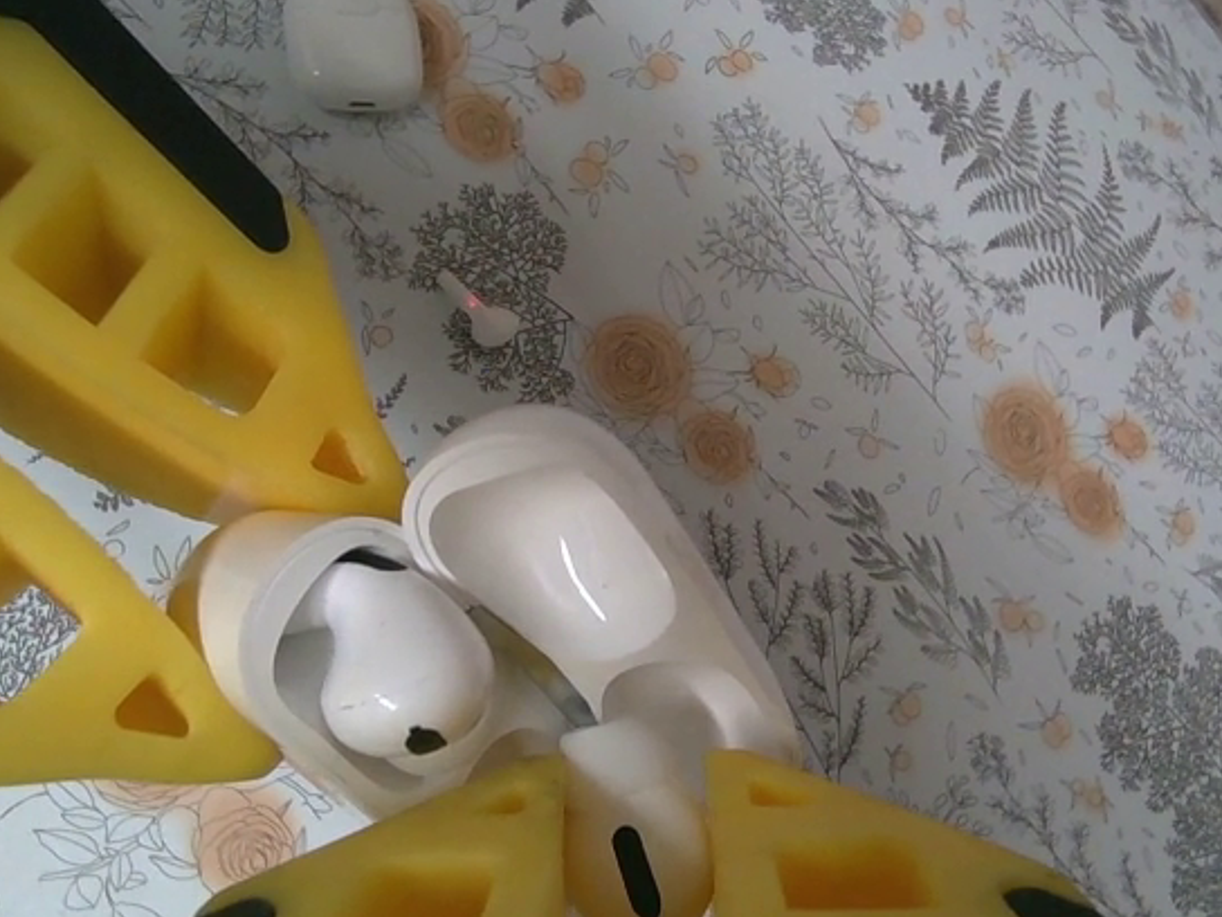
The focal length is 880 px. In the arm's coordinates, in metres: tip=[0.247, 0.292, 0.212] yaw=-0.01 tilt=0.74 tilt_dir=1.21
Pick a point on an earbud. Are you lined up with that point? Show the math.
Earbud: pixel (414, 666)
Spot straight below the gripper: (633, 796)
Error right in the image: about -0.024 m
Error up in the image: about 0.014 m
Image right, in the arm's axes = (cos(yaw), sin(yaw)) = (cos(-0.01), sin(-0.01)) = (1.000, -0.010)
Image up, in the arm's axes = (-sin(yaw), cos(yaw)) = (0.010, 1.000)
Move = error right * image right + error up * image up = -0.024 * (1.000, -0.010) + 0.014 * (0.010, 1.000) = (-0.024, 0.014) m
Goal = tip + move = (0.247, 0.292) + (-0.024, 0.014) = (0.223, 0.306) m
Length of the move = sqrt((-0.024)^2 + 0.014^2) = 0.028 m
Lined up (within 0.02 m)? 0.028 >= 0.02, so no
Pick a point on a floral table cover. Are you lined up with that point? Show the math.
Floral table cover: pixel (917, 232)
Spot straight below the gripper: (633, 796)
Error right in the image: about 0.194 m
Error up in the image: about 0.198 m
Image right, in the arm's axes = (cos(yaw), sin(yaw)) = (cos(-0.01), sin(-0.01)) = (1.000, -0.010)
Image up, in the arm's axes = (-sin(yaw), cos(yaw)) = (0.010, 1.000)
Move = error right * image right + error up * image up = 0.194 * (1.000, -0.010) + 0.198 * (0.010, 1.000) = (0.196, 0.196) m
Goal = tip + move = (0.247, 0.292) + (0.196, 0.196) = (0.443, 0.488) m
Length of the move = sqrt(0.196^2 + 0.196^2) = 0.277 m
Lined up (within 0.02 m)? 0.277 >= 0.02, so no
